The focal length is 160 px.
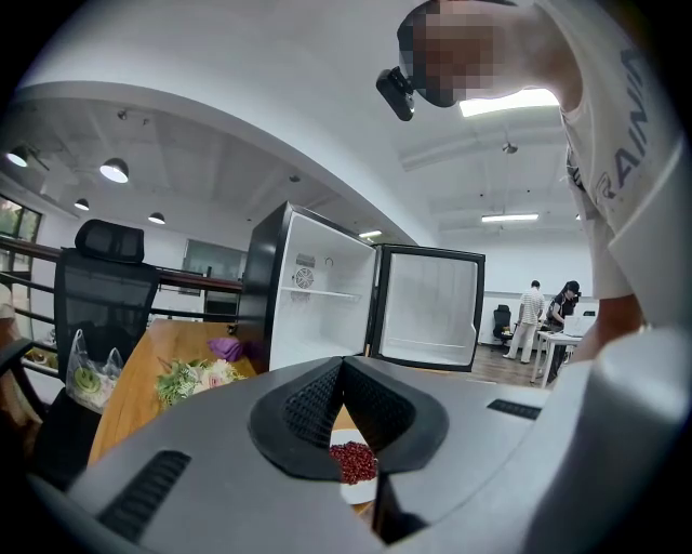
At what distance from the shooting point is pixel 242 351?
487mm

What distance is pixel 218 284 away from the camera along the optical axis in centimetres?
87.0

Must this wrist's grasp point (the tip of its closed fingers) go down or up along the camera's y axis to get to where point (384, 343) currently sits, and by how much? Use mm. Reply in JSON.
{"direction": "down", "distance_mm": 188}

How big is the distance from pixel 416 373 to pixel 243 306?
60.7cm

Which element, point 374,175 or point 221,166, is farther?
point 221,166

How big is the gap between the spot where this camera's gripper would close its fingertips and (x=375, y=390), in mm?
38

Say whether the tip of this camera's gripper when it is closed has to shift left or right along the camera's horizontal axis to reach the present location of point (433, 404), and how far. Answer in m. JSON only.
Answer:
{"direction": "right", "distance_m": 0.028}

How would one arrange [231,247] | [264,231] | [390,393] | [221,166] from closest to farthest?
1. [390,393]
2. [264,231]
3. [221,166]
4. [231,247]

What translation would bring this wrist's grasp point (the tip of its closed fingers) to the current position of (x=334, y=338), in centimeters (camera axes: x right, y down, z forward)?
(-4.7, 22.2, 60.6)

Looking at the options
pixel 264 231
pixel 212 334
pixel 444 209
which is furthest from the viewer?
pixel 444 209

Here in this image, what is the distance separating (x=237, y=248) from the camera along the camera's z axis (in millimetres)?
4118

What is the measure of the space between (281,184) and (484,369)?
531.1 cm

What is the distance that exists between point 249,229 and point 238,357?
4.840 metres

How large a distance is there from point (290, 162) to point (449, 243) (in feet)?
15.085

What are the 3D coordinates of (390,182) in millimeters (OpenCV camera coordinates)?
(759, -1518, 2336)

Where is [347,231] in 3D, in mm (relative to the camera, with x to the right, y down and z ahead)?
(15, -156, 535)

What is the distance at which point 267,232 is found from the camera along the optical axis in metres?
0.448

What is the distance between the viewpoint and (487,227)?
3.491 meters

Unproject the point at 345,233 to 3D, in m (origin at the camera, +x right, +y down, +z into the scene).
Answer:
(0.007, -0.146, 0.527)

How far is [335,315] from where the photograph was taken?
733mm

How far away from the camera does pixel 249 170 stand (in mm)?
2443

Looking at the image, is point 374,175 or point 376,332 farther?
point 374,175

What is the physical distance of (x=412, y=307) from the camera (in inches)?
22.76

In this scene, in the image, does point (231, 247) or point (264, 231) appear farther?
point (231, 247)

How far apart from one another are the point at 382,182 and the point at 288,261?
2.165 m

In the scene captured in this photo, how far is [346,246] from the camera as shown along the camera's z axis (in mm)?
616

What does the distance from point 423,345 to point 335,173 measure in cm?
166.3
